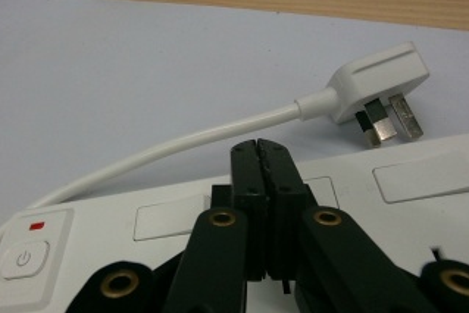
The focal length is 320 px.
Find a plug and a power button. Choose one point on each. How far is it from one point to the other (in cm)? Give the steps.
Plug: pixel (371, 84), depth ≈ 12.6 cm
Power button: pixel (27, 254), depth ≈ 12.2 cm
Difference across the image ≈ 14.9 cm
Depth difference = 12.6 - 12.2 = 0.4 cm
Distance = √(difference across the image² + depth difference²) = √(14.9² + 0.4²) = 14.9 cm
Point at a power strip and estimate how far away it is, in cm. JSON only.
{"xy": [438, 194], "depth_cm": 10.0}
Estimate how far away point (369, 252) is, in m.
0.059
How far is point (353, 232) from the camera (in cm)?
6.4
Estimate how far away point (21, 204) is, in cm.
17.6
